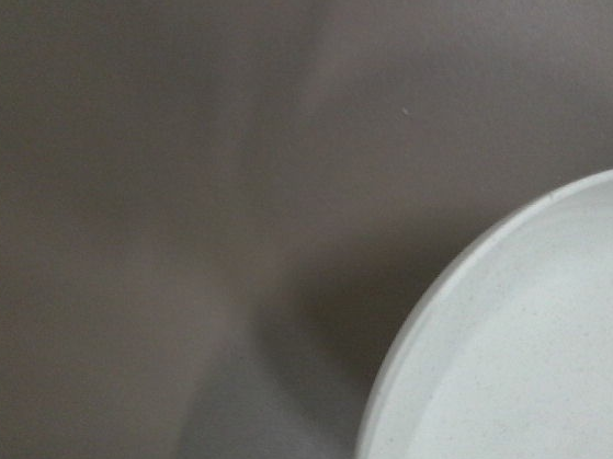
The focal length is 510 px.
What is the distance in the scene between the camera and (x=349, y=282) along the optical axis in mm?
200

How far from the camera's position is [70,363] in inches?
7.47

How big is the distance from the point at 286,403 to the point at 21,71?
0.505 feet

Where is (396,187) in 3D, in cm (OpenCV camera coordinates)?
(3.5, -1.6, 19.7)

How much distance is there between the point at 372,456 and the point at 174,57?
147 mm

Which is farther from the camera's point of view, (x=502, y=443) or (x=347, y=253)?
(x=347, y=253)

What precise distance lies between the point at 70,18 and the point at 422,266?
6.10 inches

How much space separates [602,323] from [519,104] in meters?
0.09

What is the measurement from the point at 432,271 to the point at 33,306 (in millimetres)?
151

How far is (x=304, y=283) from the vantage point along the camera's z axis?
197 millimetres

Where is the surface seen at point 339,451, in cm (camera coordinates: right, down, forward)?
(1.4, 9.3, 21.2)

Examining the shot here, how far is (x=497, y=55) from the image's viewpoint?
0.640 feet

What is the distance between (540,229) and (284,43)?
108 millimetres

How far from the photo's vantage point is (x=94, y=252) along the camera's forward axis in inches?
7.27

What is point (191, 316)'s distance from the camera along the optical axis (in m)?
0.19

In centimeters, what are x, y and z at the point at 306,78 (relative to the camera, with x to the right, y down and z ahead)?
(0.0, -5.5, 18.6)

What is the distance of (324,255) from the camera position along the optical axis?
0.646 feet

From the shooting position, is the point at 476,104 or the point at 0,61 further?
the point at 476,104

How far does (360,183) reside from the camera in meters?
0.20

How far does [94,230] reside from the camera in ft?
0.60

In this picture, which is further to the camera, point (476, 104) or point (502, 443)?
point (476, 104)
